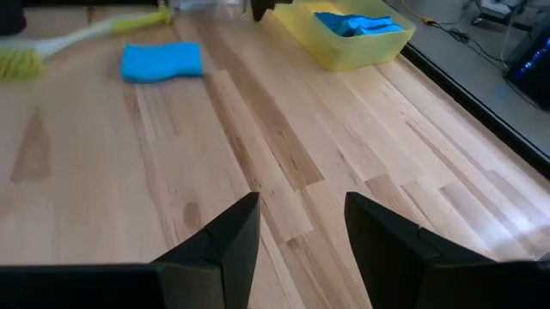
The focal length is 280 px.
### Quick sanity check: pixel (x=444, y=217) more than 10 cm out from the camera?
Yes

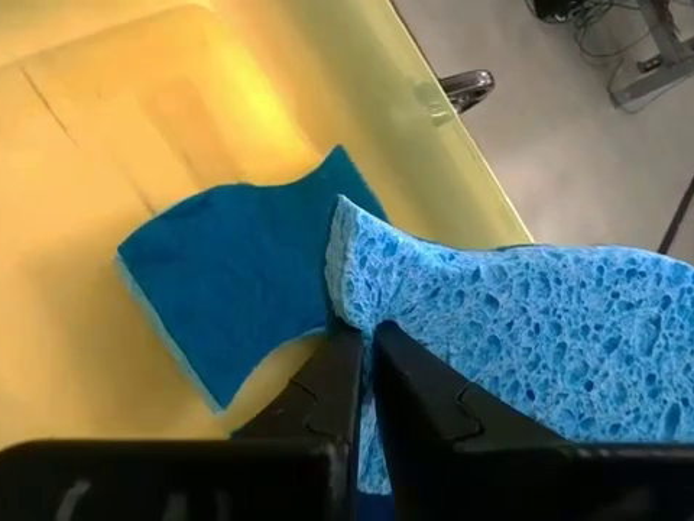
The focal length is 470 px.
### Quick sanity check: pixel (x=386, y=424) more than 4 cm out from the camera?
Yes

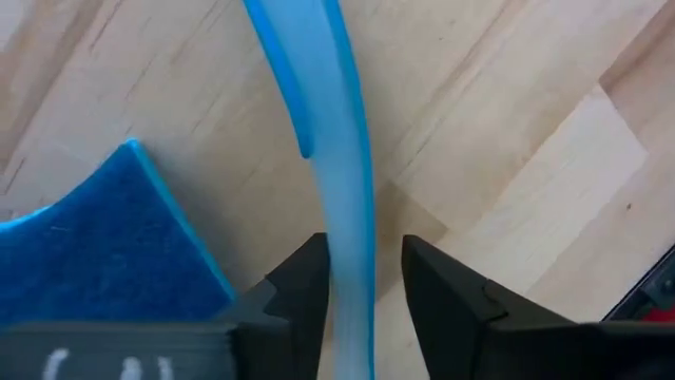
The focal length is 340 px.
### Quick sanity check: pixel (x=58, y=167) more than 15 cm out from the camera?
No

